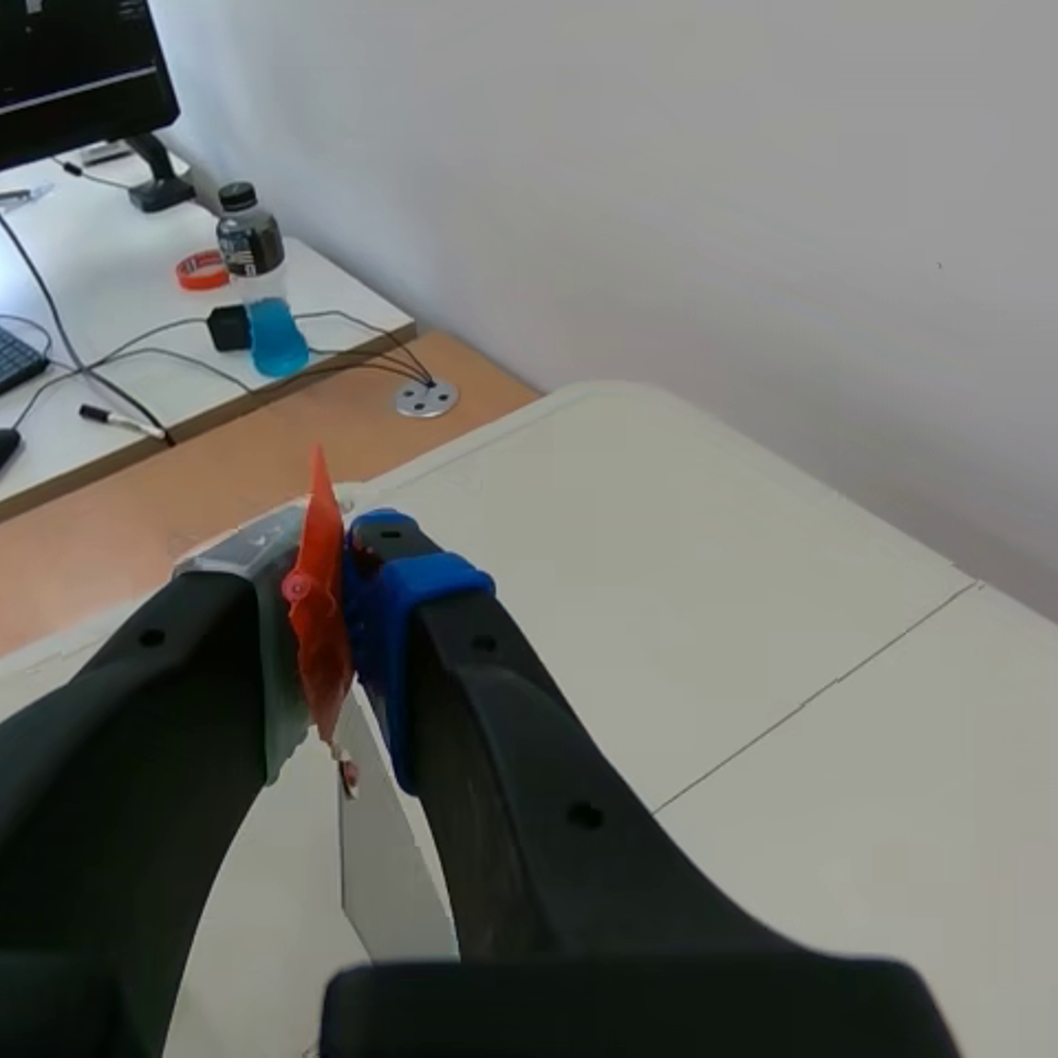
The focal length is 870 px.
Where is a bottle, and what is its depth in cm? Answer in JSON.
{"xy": [250, 236], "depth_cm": 92.9}
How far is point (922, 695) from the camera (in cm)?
39.7
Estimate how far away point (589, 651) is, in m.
0.44
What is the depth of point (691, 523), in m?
0.49
